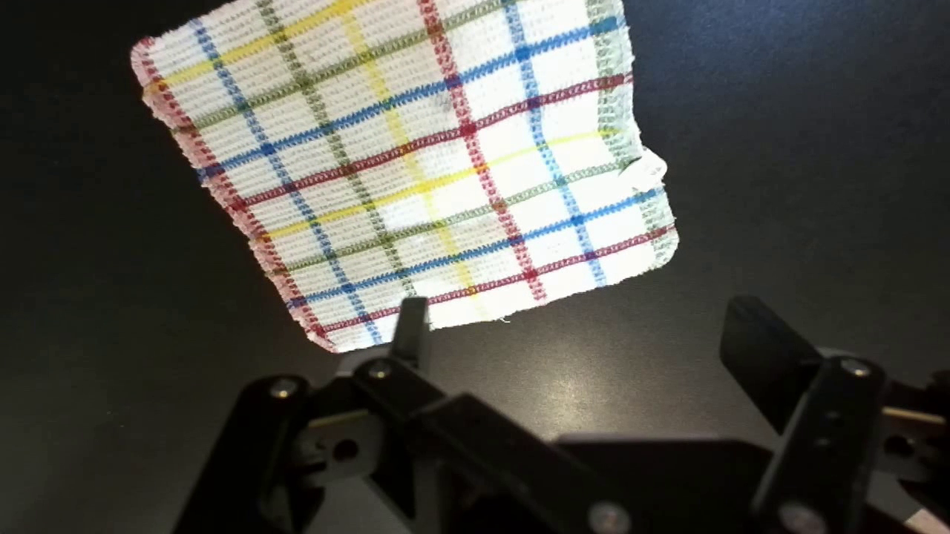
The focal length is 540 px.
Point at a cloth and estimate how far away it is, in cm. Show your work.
Pixel: (407, 134)
Endpoints: (210, 192), (631, 103)
Size in the image = √((631 - 210)² + (192 - 103)²) = 430 px
Actual size ≈ 27.8 cm
Distance = focal length · actual size / size in the image = 540 · 27.8 / 430 = 34.9 cm
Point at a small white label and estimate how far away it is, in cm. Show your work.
Pixel: (644, 173)
Endpoints: (631, 186), (660, 158)
Size in the image = √((660 - 631)² + (186 - 158)²) = 40 px
Actual size ≈ 2.4 cm
Distance = focal length · actual size / size in the image = 540 · 2.4 / 40 = 32.4 cm
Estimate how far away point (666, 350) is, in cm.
42.0
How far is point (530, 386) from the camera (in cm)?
45.0
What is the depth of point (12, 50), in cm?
33.0
